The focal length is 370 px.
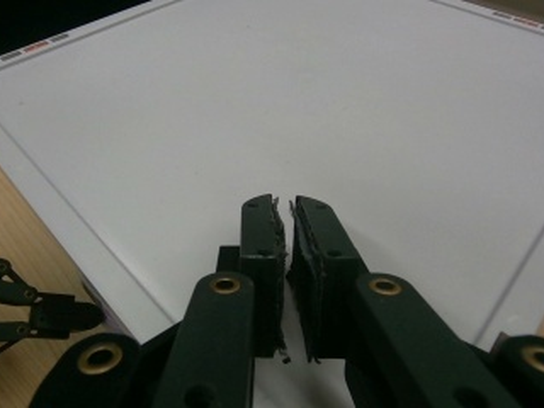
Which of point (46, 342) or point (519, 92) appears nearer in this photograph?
point (519, 92)

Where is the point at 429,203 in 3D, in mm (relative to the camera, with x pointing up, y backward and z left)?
(0, -127, -53)

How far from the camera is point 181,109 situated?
0.157m

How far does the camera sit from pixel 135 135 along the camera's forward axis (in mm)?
146

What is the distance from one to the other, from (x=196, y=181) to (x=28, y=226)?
0.269 m

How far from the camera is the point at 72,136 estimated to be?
5.65 inches

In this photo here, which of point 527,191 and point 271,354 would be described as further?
point 527,191

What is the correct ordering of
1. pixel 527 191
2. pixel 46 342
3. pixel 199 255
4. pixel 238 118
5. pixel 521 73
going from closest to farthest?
pixel 199 255 → pixel 527 191 → pixel 238 118 → pixel 521 73 → pixel 46 342

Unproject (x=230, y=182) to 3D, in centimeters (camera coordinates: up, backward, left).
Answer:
(0.8, -13.1, 1.5)

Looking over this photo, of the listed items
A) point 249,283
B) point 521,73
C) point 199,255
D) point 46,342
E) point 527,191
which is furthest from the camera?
point 46,342

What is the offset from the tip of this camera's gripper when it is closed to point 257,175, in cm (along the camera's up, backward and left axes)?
(1.7, -2.1, 0.8)

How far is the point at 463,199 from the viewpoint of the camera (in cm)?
12.8

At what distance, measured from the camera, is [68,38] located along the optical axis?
194 millimetres

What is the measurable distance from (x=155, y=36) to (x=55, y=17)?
707 mm

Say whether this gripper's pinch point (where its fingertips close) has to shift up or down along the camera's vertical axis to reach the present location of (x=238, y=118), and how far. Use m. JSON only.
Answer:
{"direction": "up", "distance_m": 0.043}

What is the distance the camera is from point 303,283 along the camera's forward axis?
8.5cm

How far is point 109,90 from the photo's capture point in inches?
6.48

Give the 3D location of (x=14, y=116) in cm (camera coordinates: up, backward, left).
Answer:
(3.7, -15.1, 11.0)

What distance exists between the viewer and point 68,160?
0.135 m

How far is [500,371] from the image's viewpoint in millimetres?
56

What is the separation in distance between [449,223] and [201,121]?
3.96 inches

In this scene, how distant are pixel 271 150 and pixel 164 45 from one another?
99mm

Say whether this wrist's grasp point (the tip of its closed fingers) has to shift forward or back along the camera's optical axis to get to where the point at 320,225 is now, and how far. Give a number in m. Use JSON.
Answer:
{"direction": "back", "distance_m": 0.028}

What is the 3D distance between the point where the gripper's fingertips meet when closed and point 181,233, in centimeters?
3.2

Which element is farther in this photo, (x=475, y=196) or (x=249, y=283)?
(x=475, y=196)

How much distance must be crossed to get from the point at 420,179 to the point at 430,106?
0.047 metres

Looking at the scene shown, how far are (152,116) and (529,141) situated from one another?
0.498 feet
